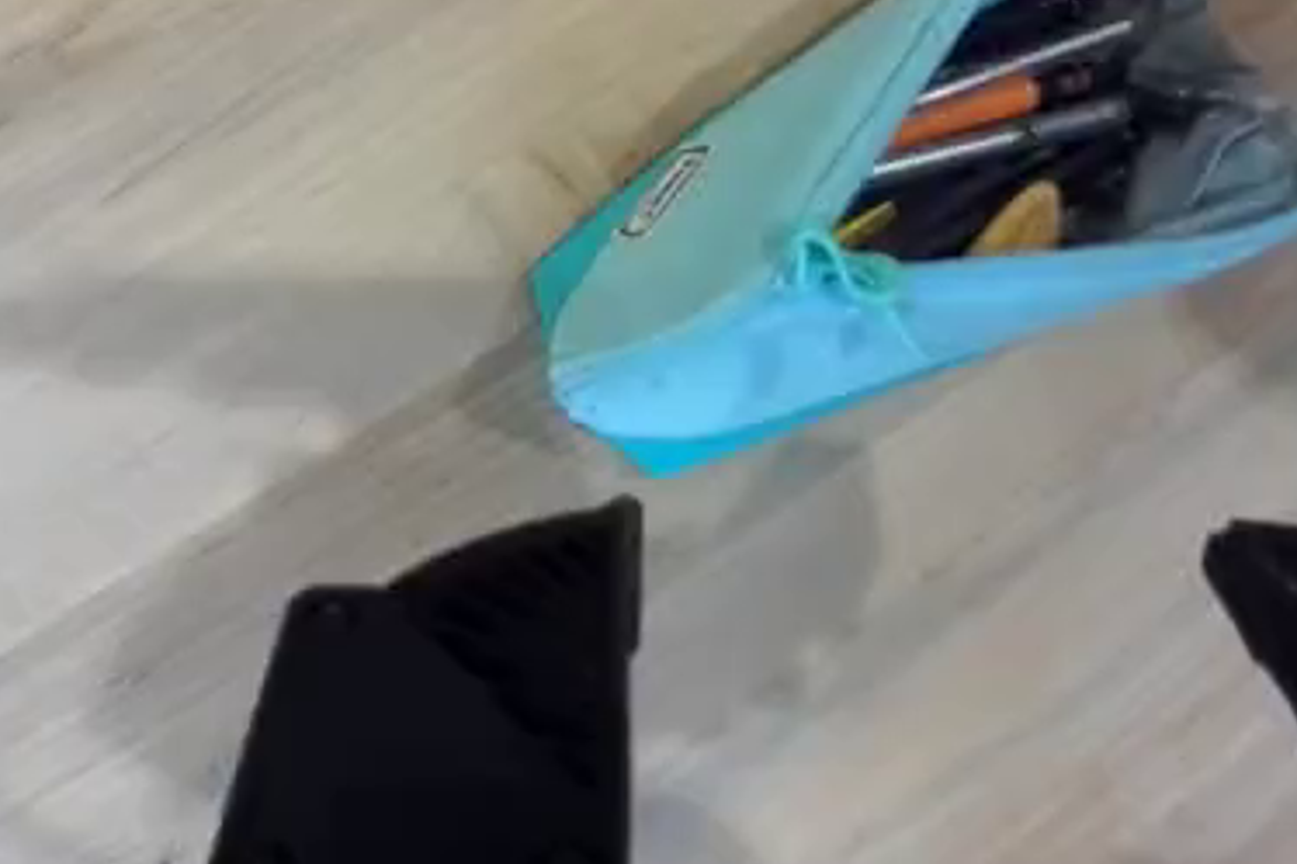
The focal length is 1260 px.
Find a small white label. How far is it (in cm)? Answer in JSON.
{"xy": [688, 164], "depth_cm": 35.5}
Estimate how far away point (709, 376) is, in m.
0.335
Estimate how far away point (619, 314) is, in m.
0.338
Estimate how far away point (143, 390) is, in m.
0.358
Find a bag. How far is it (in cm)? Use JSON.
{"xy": [733, 327], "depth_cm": 31.2}
